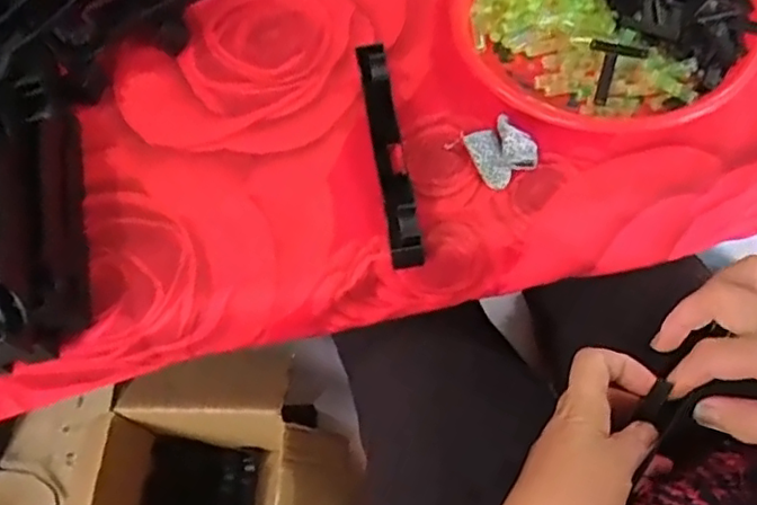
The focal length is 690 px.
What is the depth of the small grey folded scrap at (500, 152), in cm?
54.0
